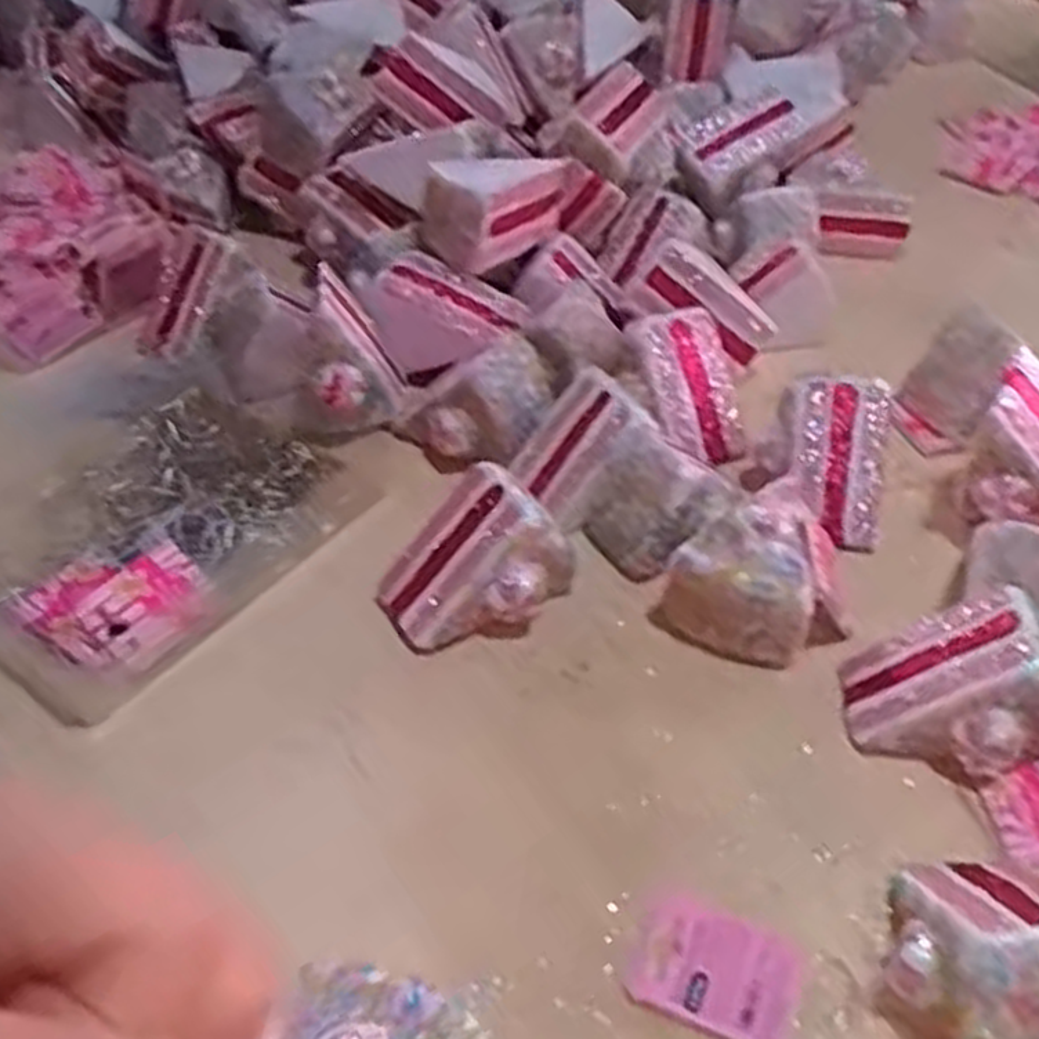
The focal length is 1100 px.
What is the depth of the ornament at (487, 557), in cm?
52.0
